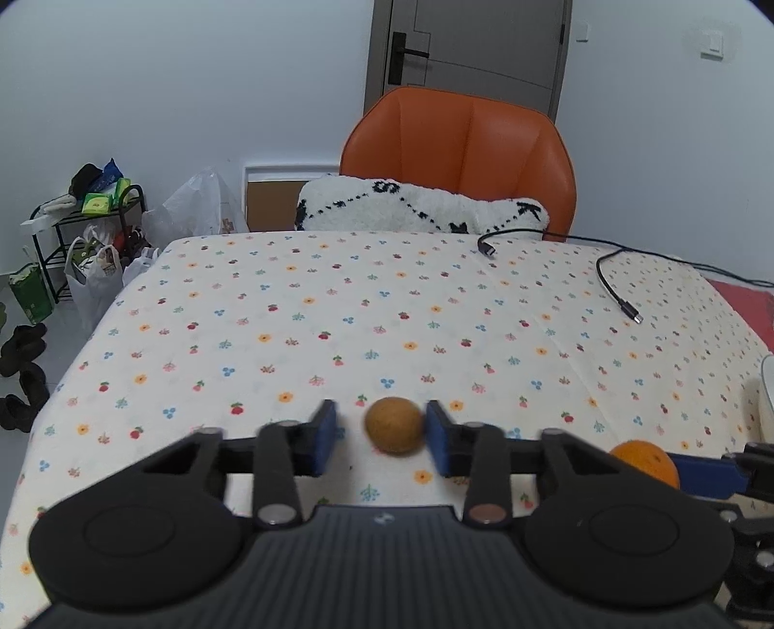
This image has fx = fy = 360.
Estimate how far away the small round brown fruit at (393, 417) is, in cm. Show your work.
Actual span ≈ 2.7 cm
Edges: (393, 396), (393, 456)
Span in the image = 456 - 396 = 60 px
Distance = focal length · actual span / span in the image = 360 · 2.7 / 60 = 16.2 cm
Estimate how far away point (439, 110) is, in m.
0.661
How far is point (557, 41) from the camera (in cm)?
112.0
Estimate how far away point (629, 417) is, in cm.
18.0
